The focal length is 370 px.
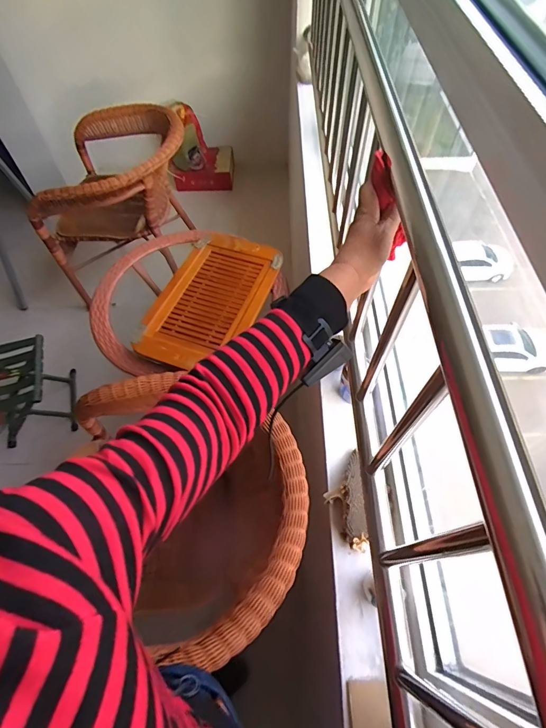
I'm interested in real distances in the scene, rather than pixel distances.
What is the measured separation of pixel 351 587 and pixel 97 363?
1.55 meters

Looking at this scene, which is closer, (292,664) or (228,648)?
(228,648)

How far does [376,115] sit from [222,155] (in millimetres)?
2405

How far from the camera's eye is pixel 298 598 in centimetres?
144.2

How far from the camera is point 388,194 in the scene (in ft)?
1.52

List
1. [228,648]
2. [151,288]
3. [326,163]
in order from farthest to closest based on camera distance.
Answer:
[151,288] → [326,163] → [228,648]

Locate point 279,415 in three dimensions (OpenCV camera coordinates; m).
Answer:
(0.014, 0.110, 0.796)

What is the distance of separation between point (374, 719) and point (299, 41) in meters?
2.14

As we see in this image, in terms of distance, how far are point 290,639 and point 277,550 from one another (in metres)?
1.00

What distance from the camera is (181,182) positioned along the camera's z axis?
2468mm

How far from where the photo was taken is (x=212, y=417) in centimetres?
36.1

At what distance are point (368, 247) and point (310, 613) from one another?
145.0 cm

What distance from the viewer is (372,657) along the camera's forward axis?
0.61m

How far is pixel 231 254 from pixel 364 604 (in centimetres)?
101.0

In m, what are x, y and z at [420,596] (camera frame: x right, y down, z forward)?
(0.246, 0.388, 0.621)

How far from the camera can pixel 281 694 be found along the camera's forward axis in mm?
1296

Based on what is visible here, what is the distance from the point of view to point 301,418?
4.923 feet

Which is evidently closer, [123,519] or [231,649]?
[123,519]

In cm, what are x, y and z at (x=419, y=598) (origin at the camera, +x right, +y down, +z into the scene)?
(24.3, 39.0, 61.9)

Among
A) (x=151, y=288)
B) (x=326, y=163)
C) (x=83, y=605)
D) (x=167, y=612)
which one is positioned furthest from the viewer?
(x=151, y=288)

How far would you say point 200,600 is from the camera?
91.7cm

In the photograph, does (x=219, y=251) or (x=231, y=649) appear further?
(x=219, y=251)

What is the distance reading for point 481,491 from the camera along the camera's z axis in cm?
25.6
